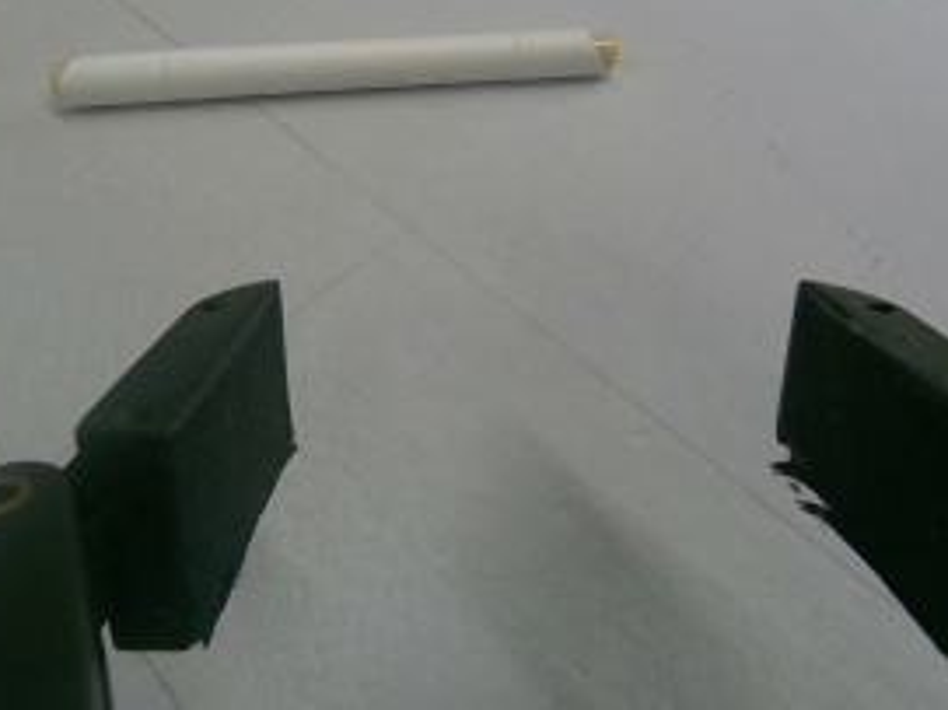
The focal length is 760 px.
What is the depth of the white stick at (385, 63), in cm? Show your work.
Real span ≈ 14.7 cm
Edge pixels: (54, 84), (616, 50)
Span in the image = sqrt((616 - 54)^2 + (84 - 50)^2) = 563 px
Depth = focal length * real span / span in the image = 760 * 14.7 / 563 = 19.8 cm
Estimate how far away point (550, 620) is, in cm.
12.7
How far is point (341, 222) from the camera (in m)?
0.178
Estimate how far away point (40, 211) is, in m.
0.177
